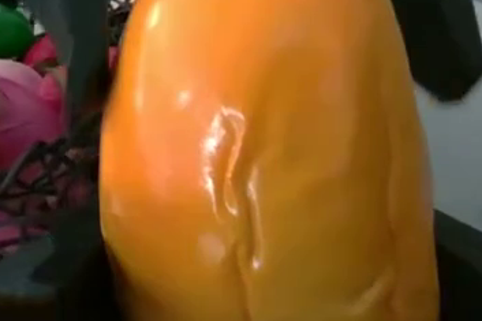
Q: how much distance between gripper fingers and the smooth orange-yellow toy fruit at (268, 212)
Report lengths in mm.
A: around 37 mm
